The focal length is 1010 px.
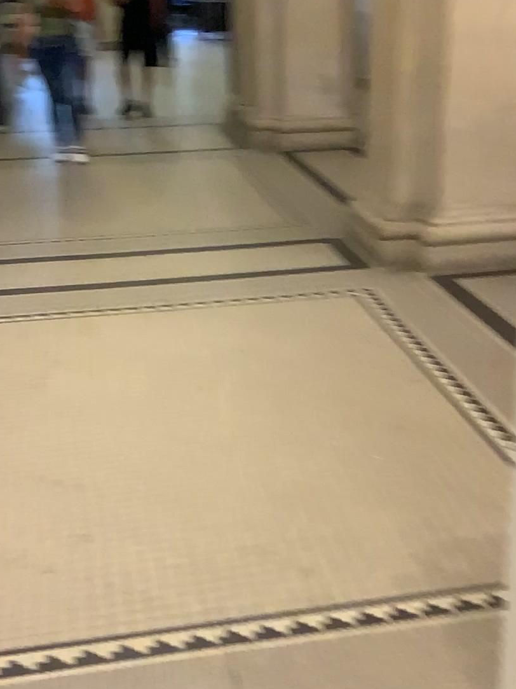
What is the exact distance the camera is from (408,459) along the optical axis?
3.13 metres

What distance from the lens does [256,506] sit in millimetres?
2864

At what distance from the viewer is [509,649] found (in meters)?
1.96

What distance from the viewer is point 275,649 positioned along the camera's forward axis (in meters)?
2.22

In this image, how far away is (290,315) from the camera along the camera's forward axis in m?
4.51

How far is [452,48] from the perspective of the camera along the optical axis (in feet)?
16.0

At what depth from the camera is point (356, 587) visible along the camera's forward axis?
8.07ft

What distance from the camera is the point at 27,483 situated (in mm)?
3056

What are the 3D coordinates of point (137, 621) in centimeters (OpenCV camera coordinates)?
(-28, 65, 235)

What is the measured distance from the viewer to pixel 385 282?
4949mm

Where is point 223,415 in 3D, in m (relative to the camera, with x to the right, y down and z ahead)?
(-0.12, 0.25, 3.48)

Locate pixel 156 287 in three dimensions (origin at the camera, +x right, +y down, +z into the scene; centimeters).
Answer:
(-49, -28, 499)

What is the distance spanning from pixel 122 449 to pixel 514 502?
168 centimetres
